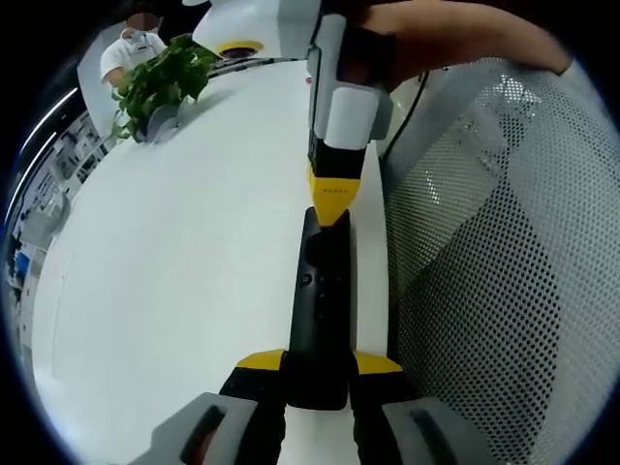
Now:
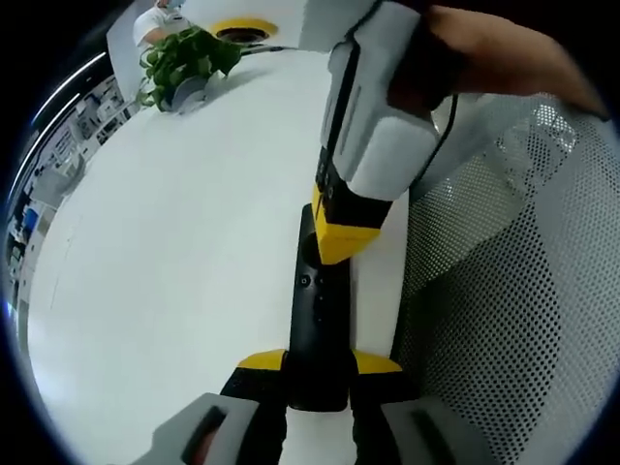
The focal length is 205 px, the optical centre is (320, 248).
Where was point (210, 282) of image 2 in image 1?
[206, 296]
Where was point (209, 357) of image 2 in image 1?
[214, 369]
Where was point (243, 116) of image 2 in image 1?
[218, 137]
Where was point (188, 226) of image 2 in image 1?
[178, 246]
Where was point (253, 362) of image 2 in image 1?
[252, 362]
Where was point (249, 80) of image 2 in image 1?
[218, 102]
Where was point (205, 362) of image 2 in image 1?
[211, 374]
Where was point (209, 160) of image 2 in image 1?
[191, 182]
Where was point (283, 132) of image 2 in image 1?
[257, 146]
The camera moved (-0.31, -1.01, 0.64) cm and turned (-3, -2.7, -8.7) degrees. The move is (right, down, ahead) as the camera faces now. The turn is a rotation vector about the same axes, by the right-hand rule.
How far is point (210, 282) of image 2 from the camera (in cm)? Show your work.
In image 1: (206, 296)
Lens distortion: too large to triangulate
Depth by eye ≈ 14.9 cm
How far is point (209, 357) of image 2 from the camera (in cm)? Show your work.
In image 1: (214, 369)
Lens distortion: too large to triangulate
Depth by eye ≈ 12.0 cm
